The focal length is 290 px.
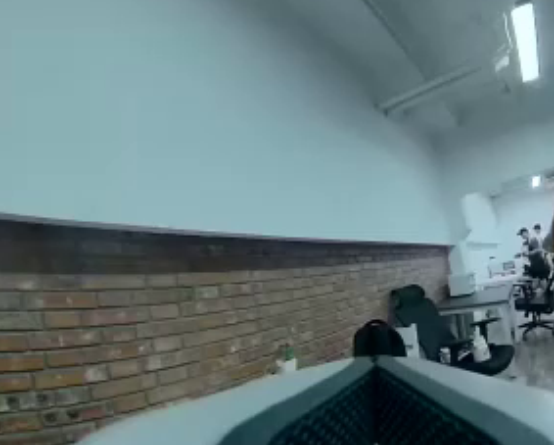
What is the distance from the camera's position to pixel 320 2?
187.6 centimetres

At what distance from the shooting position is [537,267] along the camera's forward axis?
296.2cm

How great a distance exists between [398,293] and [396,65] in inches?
84.84

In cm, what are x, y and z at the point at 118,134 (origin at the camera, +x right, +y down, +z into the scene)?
(-55.4, -29.2, 99.6)

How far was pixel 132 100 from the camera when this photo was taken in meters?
1.05

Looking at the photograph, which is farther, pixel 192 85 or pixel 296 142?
pixel 296 142

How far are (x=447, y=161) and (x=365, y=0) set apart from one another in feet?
8.57

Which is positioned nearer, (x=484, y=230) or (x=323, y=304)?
(x=323, y=304)

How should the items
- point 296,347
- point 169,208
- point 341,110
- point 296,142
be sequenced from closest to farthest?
1. point 169,208
2. point 296,347
3. point 296,142
4. point 341,110

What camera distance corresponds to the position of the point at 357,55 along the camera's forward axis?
7.910 feet

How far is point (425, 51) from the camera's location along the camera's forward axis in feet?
7.82

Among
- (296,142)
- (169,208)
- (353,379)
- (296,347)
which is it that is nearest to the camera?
(353,379)

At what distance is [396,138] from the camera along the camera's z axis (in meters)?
2.74

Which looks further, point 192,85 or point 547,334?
point 547,334

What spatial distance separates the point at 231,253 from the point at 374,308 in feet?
4.01

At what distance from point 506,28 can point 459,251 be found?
9.075ft

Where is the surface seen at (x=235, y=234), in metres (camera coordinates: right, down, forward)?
(-0.170, 0.048, 1.250)

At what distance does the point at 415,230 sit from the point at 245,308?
191.0cm

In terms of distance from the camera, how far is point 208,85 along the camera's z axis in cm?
130.2

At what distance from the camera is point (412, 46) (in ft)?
7.46

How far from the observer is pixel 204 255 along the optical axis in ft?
4.24

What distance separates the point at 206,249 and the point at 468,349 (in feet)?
5.72

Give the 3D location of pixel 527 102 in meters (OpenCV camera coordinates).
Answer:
(3.083, -1.576, 2.694)
